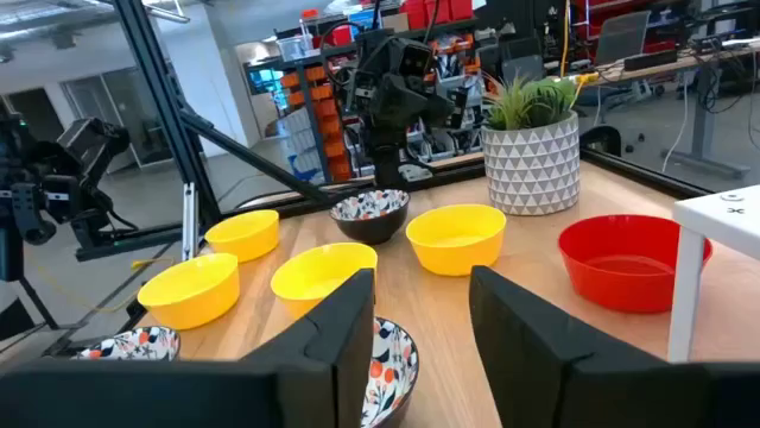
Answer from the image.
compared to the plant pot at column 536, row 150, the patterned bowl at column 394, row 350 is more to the left in this shot.
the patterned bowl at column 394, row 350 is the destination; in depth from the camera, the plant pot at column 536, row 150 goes closer
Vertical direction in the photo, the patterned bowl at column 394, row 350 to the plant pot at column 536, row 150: up.
